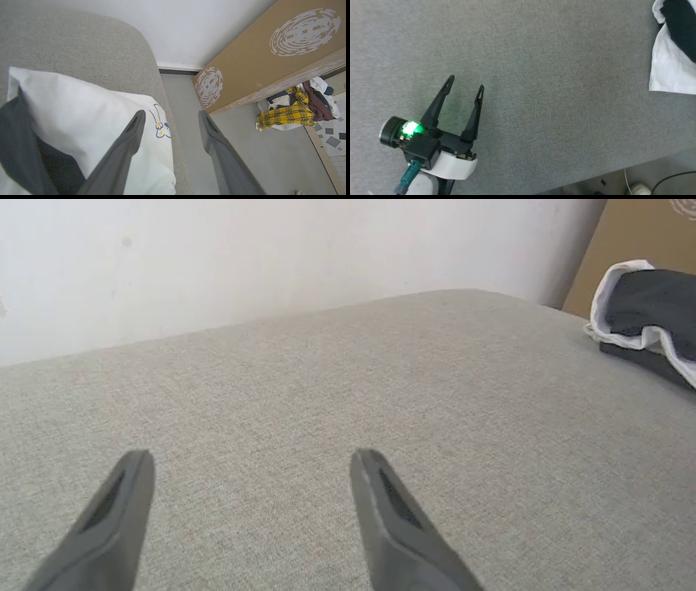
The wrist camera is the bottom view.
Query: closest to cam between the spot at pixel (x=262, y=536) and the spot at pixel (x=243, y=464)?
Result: The spot at pixel (x=262, y=536).
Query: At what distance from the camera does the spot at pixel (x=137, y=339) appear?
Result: About 503 millimetres.
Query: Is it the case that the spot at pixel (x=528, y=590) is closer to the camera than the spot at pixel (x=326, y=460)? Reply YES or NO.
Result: YES.
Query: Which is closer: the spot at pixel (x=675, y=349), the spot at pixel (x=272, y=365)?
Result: The spot at pixel (x=272, y=365).
